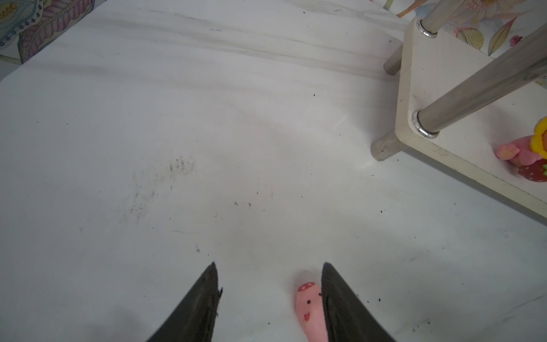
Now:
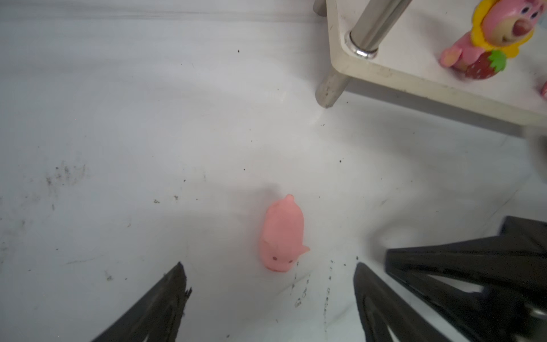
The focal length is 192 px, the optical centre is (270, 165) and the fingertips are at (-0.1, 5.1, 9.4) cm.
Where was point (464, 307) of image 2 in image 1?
out of view
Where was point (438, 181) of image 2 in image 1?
[471, 256]
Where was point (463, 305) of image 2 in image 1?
out of view
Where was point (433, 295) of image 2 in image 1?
out of view
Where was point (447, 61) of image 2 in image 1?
[503, 155]
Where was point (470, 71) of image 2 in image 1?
[523, 170]
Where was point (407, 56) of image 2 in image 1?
[464, 141]
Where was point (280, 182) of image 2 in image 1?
[326, 215]
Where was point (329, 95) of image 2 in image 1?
[384, 152]
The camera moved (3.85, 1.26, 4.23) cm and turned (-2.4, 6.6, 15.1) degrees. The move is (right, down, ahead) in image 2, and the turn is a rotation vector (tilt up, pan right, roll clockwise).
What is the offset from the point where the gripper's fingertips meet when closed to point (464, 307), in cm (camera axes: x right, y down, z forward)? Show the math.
In image 1: out of view, so can't triangulate
Depth by eye: about 13.0 cm
Right of the camera: about 13.2 cm
Down from the camera: about 9.0 cm
Offset = (right, down, depth) - fingertips = (13.2, 9.0, 13.0) - (-0.1, 5.1, 9.4) = (13.3, 3.9, 3.6) cm
Would the fingertips close on that exact spot? no
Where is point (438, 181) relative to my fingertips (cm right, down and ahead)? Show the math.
In image 1: (471, 256)
Lens distortion: small, but non-square pixels can throw off triangulation
Depth by eye: about 21.7 cm
Right of the camera = (x - centre x) * depth / focal length = (438 - 270) * 21.7 / 192 = 19.0 cm
Down from the camera = (y - centre y) * depth / focal length = (181 - 165) * 21.7 / 192 = 1.8 cm
Offset = (right, down, depth) - fingertips = (19.0, 1.8, 21.7) - (-0.1, 5.1, 9.4) = (19.1, -3.3, 12.3) cm
Would the fingertips close on that exact spot? no
